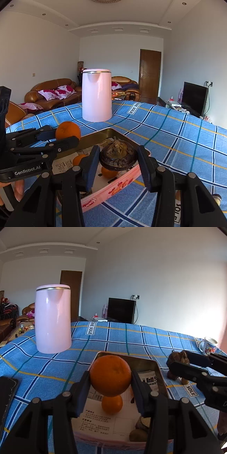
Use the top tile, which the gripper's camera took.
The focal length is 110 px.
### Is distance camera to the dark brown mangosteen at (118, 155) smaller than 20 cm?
Yes.

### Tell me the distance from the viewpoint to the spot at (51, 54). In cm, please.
259.1

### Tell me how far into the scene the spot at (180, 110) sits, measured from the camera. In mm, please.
1621

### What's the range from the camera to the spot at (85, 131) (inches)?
14.2

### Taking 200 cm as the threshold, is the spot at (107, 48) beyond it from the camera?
Yes.

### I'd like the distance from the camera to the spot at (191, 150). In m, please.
0.255

